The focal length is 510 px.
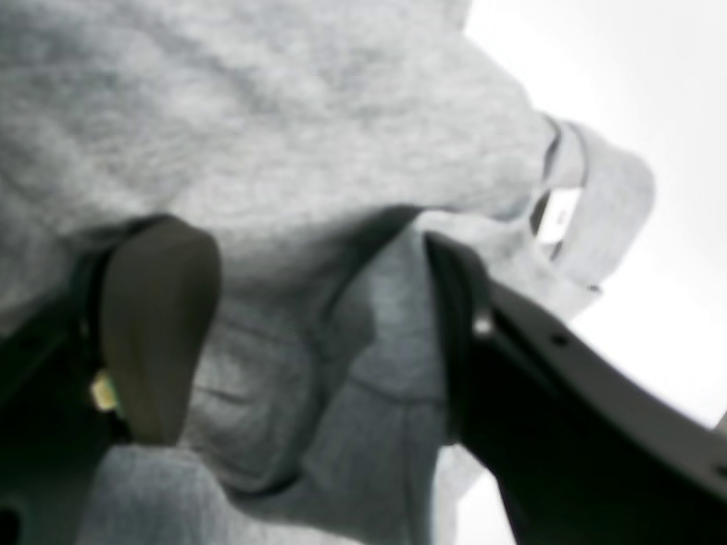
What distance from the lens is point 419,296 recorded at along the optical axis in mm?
94

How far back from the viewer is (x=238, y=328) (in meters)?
0.106

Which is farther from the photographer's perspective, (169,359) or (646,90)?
(646,90)

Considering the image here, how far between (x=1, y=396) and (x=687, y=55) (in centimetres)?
19.9

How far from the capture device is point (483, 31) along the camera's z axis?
13.4 centimetres

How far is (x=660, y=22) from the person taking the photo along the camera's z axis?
0.160 metres

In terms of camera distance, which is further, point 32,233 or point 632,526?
point 32,233

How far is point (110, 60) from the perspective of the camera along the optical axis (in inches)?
3.15

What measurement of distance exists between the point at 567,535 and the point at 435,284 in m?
0.043

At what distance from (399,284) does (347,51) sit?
44 mm

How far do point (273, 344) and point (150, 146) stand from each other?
47mm

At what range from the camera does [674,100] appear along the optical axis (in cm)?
17.5

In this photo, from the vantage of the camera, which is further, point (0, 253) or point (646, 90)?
point (646, 90)

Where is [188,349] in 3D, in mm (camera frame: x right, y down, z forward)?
(-33, 14, 91)

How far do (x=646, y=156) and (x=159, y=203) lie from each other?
0.515 feet

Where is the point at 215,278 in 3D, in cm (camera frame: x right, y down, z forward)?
(-3.0, 0.1, 9.8)

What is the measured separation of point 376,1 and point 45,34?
2.27 inches

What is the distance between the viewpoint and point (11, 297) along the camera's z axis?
3.34 inches

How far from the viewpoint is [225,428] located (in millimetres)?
107

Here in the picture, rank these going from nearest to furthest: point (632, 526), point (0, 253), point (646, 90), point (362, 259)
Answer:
1. point (632, 526)
2. point (0, 253)
3. point (362, 259)
4. point (646, 90)

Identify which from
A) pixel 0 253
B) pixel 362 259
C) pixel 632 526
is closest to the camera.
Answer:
pixel 632 526

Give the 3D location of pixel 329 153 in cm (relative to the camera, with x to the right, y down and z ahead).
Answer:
(-0.7, -2.3, 10.0)

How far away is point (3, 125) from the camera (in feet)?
0.254
